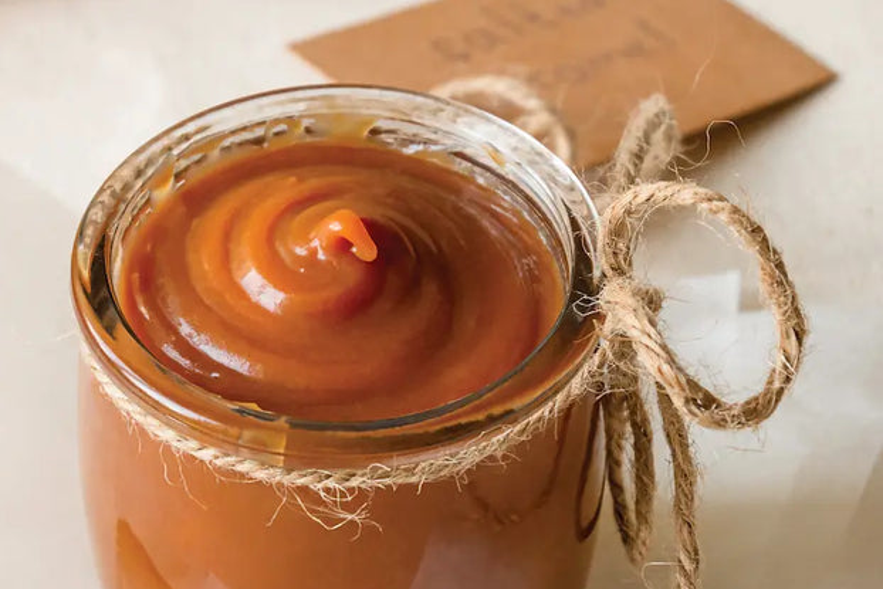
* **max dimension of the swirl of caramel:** 5 cm.
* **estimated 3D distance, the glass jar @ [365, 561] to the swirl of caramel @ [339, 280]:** 3 cm.
